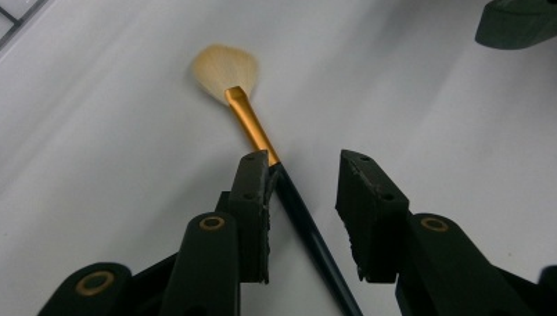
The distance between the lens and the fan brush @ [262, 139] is 4.8 inches.
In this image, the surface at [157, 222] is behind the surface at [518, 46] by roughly 1.7 inches.
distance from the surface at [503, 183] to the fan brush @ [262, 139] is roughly 4.5 inches
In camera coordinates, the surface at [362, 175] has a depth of 3.2 inches.
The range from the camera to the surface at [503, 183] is 5.5 inches.
